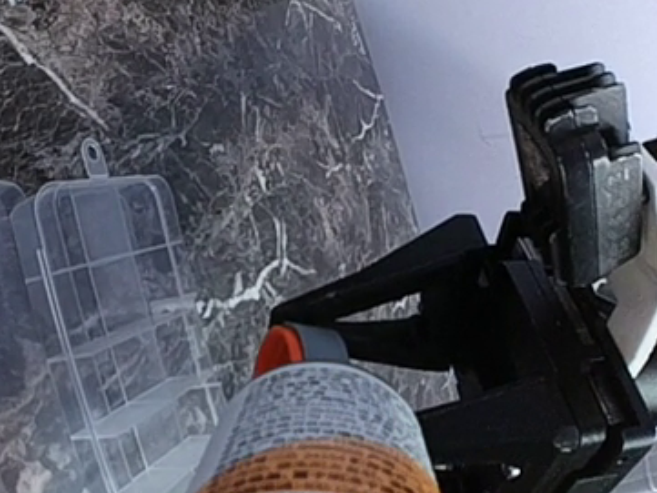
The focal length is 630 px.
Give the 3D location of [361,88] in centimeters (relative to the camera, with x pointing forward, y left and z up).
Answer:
(61.6, -3.4, 15.9)

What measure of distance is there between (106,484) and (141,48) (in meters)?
0.18

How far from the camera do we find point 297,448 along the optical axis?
94mm

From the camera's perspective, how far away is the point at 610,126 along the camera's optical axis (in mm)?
132

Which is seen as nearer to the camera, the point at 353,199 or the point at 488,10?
the point at 353,199

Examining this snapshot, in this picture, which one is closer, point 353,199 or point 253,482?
point 253,482

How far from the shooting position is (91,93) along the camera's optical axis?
21.9cm

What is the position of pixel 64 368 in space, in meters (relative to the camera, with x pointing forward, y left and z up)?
(0.178, 0.081, -0.037)

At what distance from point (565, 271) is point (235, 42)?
260 mm

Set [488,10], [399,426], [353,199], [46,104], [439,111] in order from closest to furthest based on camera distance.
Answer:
[399,426], [46,104], [353,199], [488,10], [439,111]

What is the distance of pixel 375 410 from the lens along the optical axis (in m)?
0.12

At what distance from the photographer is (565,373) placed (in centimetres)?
16.7

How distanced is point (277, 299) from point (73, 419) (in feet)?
0.55

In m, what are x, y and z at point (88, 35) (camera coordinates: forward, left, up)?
(0.223, 0.092, 0.084)

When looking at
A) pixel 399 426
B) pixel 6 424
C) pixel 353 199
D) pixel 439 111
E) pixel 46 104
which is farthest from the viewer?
pixel 439 111

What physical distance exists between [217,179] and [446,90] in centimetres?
52.0

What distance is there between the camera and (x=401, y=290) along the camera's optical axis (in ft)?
0.69

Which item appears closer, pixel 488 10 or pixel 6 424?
pixel 6 424

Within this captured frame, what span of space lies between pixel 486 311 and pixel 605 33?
0.61 meters

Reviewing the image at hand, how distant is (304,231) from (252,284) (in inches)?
3.40

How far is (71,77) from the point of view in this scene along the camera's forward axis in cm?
20.9

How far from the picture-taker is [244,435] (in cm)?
10.5

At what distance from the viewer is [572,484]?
0.17 meters
